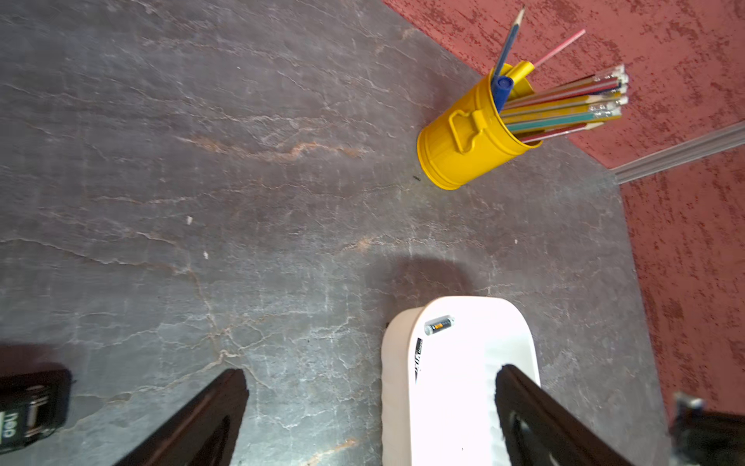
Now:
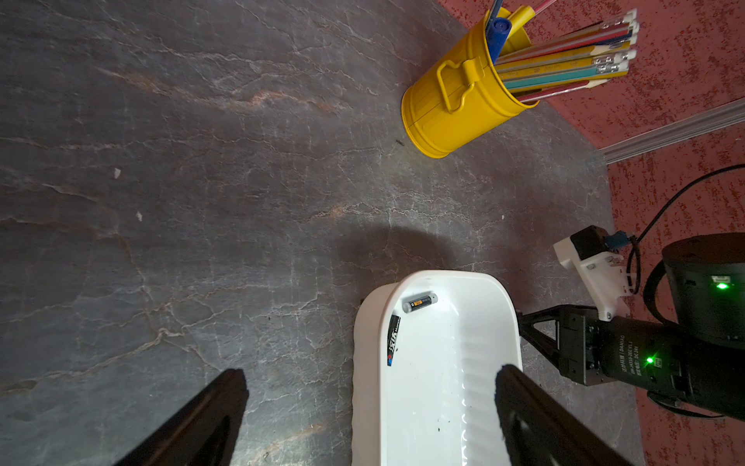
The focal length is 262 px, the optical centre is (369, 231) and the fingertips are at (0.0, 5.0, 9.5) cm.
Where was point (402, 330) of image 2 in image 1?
[425, 351]
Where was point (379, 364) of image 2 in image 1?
[407, 382]
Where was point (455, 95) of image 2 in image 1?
[466, 138]
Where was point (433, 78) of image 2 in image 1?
[445, 123]
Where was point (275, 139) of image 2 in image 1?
[310, 183]
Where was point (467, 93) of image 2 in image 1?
[476, 137]
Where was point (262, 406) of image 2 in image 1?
[303, 421]
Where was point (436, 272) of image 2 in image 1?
[455, 297]
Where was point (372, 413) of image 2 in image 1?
[401, 426]
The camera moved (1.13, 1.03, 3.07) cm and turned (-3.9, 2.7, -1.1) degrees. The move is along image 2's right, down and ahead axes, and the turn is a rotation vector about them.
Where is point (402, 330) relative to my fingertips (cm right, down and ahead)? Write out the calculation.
In image 1: (425, 351)
Lens distortion: small
Corrected for the turn = (425, 351) rotated by (3.9, -2.7, 1.1) degrees = (409, 330)
Disparity in x = 409 - 402 = 7 px, too small to triangulate
Depth by eye: about 26.1 cm
Right of the camera: about 3.3 cm
Down from the camera: about 9.2 cm
Offset = (right, down, depth) - fingertips = (3.3, 9.2, 26.1) - (0.0, 5.0, 9.5) = (3.3, 4.2, 16.6) cm
Is that point where the fingertips would close? no
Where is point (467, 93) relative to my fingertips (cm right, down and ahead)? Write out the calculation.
In image 1: (476, 137)
Lens distortion: small
Corrected for the turn = (476, 137) rotated by (3.9, -2.7, 1.1) degrees = (466, 120)
Disparity in y = 120 - 93 = 27 px
Pixels from centre = 120 - 231 = -111 px
Depth = (focal length * move down - pixels from centre * move ahead) / disparity = (262 * 1.03 - (-111) * 3.07) / 27 = (269.86 - (-340.77)) / 27 = 610.63 / 27 = 22.6 cm
Right of the camera: about 8.4 cm
Down from the camera: about -11.2 cm
Offset = (right, down, depth) - fingertips = (8.4, -11.2, 22.6) - (0.0, 5.0, 9.5) = (8.4, -16.2, 13.1) cm
Is that point where the fingertips would close? no
